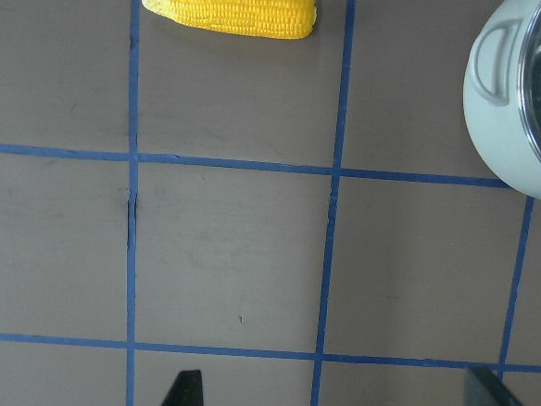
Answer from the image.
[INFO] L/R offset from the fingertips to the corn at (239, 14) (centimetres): left 7
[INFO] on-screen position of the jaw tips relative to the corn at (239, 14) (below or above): below
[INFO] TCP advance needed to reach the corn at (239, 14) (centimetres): 31
